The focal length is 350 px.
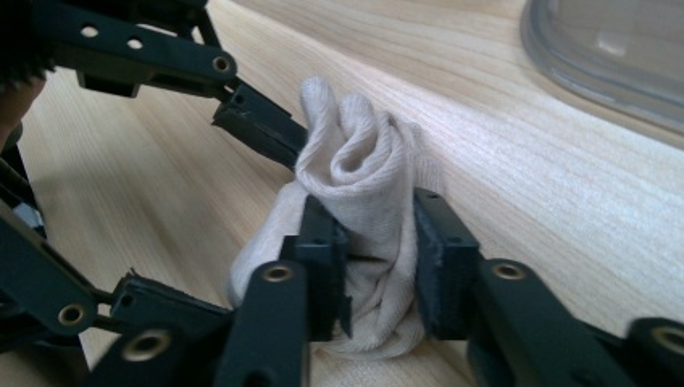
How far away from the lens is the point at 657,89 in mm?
103

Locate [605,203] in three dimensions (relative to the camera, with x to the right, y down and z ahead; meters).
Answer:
(0.074, 0.003, 0.098)

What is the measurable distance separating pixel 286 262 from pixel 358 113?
0.139 ft

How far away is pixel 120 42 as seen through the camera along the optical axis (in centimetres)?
9.1

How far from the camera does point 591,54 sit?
0.372 ft

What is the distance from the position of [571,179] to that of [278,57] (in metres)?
0.141

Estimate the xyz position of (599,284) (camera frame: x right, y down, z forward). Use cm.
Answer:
(6.8, 2.4, 9.1)

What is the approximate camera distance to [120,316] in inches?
3.56

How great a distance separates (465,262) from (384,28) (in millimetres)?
125

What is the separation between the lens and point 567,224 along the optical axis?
0.327 feet

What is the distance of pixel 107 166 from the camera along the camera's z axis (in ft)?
0.659

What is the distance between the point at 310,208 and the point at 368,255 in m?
0.018

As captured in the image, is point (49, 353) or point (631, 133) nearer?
point (631, 133)

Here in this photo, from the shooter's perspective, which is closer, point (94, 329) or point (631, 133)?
point (631, 133)

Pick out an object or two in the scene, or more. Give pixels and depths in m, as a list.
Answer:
- cloth [363,162]: 0.085 m

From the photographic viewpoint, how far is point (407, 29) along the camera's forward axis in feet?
0.496

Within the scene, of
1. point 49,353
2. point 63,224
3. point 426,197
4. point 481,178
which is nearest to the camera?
point 426,197

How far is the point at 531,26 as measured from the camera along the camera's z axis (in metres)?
0.125
